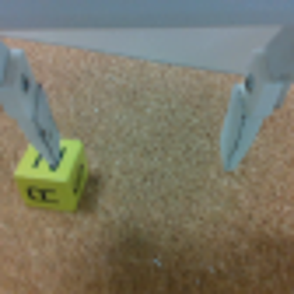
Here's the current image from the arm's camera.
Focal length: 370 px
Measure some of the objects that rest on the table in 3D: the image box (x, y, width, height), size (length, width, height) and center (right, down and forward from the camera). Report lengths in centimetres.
1. yellow letter cube: [14, 140, 74, 70]; [3.6, 3.4, 3.5]; [-6.1, 2.0, 24.6] cm

